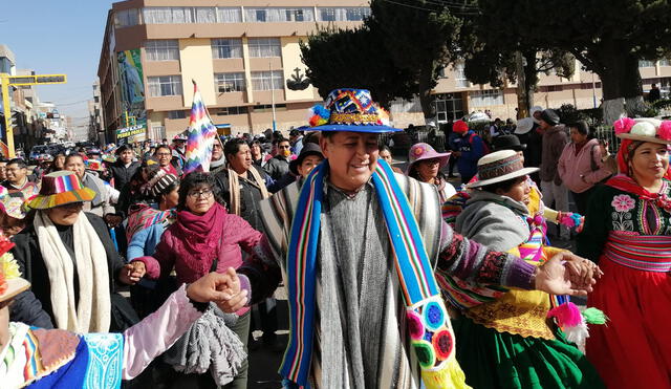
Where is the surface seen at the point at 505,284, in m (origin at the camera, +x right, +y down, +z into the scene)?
(0.70, 0.37, 2.33)

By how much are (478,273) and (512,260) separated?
5.8 inches

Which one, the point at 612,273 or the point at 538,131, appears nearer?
the point at 612,273

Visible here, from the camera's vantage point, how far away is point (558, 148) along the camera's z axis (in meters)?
8.26

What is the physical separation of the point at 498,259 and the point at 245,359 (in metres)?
2.06

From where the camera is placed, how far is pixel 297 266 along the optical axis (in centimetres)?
216

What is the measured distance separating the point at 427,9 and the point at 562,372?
2753 cm

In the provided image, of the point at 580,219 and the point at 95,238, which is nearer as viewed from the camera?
the point at 95,238

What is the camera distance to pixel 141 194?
228 inches

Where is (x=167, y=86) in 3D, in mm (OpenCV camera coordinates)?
(-15854, -10174, 53281)

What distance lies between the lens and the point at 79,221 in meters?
3.49

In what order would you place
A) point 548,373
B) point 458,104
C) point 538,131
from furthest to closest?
point 458,104 > point 538,131 > point 548,373

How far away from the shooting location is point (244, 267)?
2.39m

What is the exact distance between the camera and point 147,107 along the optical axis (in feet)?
172

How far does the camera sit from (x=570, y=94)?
62.3 metres

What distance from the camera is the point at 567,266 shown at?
2.32 meters

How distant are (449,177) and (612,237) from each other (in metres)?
12.9

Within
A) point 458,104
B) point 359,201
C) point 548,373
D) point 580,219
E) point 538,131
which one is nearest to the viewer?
point 359,201

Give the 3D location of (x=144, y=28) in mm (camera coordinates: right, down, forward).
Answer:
(-17678, -15305, 52250)

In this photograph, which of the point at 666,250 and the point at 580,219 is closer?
the point at 666,250

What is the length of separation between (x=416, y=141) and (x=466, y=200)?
23.7 meters

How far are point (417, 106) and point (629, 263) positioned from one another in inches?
2216

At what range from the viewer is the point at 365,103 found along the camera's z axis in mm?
2211
